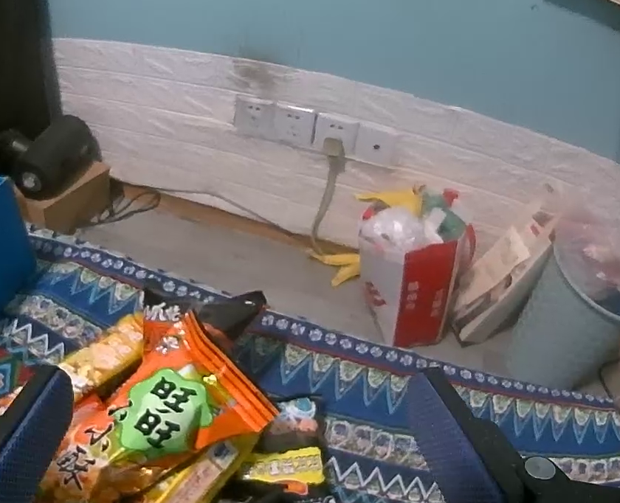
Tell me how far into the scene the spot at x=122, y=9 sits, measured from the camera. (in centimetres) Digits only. 79.7
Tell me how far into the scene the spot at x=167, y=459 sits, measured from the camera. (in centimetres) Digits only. 23.5
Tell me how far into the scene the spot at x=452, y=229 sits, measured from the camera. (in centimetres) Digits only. 76.5
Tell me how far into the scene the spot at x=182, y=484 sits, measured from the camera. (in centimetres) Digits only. 24.0
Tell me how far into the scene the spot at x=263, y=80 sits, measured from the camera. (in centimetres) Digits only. 83.5
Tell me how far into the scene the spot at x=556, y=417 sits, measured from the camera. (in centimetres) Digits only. 35.2
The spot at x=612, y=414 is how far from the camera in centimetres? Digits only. 35.4
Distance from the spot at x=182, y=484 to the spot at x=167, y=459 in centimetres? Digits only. 2.1
